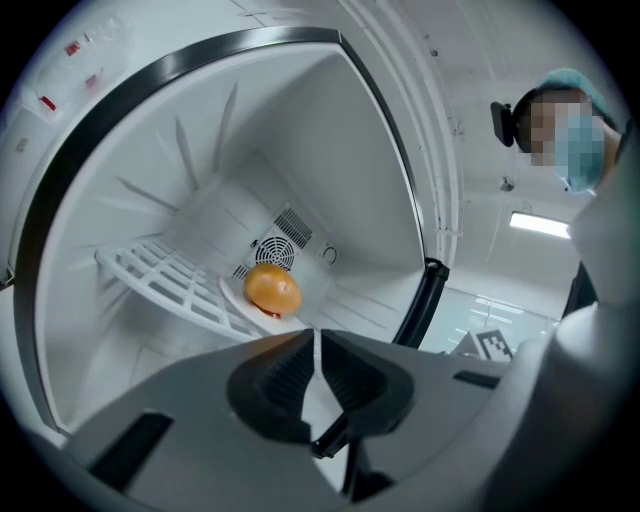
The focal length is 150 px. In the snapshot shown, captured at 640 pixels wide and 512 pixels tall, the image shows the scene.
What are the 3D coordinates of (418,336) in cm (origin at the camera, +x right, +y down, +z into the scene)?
(18.6, 15.2, 23.6)

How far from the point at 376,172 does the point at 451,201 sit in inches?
79.82

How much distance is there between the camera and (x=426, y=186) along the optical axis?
1.495 metres

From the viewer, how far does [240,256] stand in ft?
0.825

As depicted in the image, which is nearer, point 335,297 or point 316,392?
point 316,392

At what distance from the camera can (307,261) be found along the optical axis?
13.65 inches

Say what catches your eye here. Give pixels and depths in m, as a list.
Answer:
- round orange food (272,290): 0.179 m
- open white fridge (341,150): 0.169 m

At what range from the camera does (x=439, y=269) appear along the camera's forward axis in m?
0.270

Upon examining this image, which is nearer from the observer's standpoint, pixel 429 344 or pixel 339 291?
pixel 339 291

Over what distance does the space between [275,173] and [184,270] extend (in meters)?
0.225

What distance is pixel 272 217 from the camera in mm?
276

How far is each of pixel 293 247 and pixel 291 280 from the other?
0.419 ft

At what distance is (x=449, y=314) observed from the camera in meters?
2.103

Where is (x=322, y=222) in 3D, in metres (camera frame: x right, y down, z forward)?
(0.005, -0.079, 0.346)

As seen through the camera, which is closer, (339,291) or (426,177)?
(339,291)

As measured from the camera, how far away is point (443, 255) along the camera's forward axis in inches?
87.14

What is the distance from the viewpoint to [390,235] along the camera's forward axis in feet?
0.843

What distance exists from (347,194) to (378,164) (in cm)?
7.9
